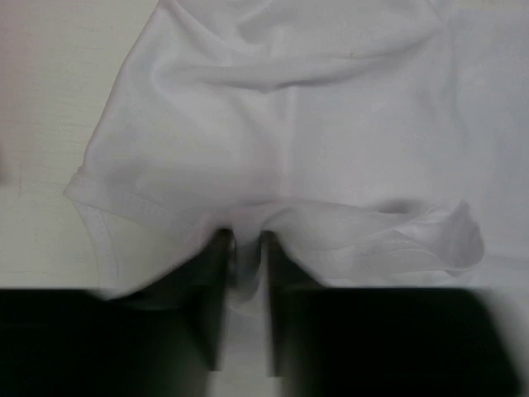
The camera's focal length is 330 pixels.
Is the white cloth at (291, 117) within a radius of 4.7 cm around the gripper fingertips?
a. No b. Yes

a.

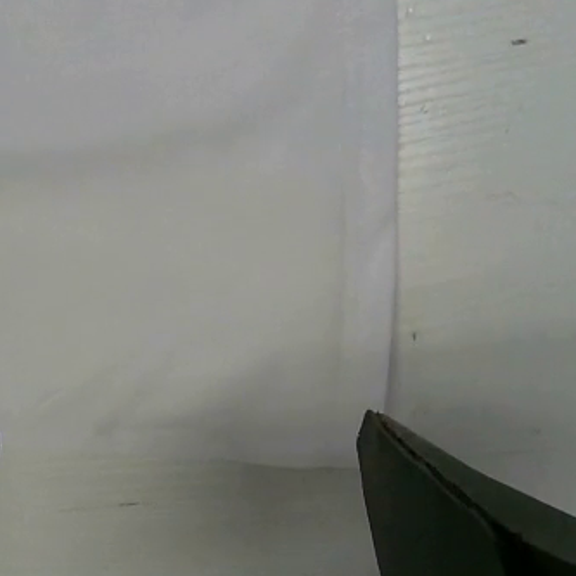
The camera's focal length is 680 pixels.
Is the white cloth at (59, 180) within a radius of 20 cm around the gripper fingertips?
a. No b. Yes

b.

